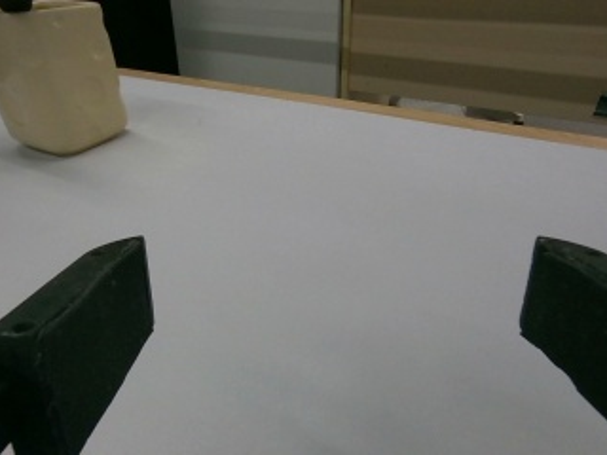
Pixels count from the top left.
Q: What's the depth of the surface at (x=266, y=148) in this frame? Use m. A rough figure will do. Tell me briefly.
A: The camera is separated from the surface at (x=266, y=148) by 0.36 meters.
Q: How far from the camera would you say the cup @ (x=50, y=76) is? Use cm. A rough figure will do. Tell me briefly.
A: The cup @ (x=50, y=76) is at a depth of 31 centimeters.
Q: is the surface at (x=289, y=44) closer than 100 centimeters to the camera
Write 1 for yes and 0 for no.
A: 0
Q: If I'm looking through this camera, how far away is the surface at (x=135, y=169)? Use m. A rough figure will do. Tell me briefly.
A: The surface at (x=135, y=169) sits 0.33 meters from the camera.
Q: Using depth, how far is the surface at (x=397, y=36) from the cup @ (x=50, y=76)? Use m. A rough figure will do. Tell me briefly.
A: Straight-line distance, the surface at (x=397, y=36) to the cup @ (x=50, y=76): 1.27 meters.
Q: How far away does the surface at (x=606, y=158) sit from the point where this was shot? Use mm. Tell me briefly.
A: The camera sees the surface at (x=606, y=158) at a depth of 333 millimeters.
